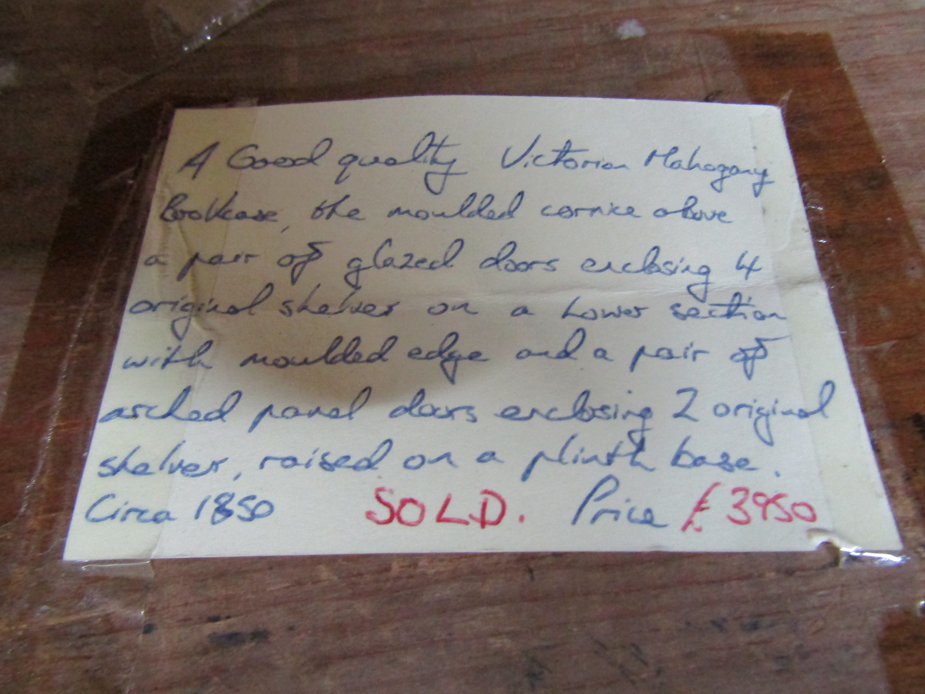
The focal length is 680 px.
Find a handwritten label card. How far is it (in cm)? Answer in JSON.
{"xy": [479, 342], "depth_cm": 11.8}
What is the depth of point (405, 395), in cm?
11.5
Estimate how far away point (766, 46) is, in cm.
14.2
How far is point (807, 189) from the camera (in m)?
0.13
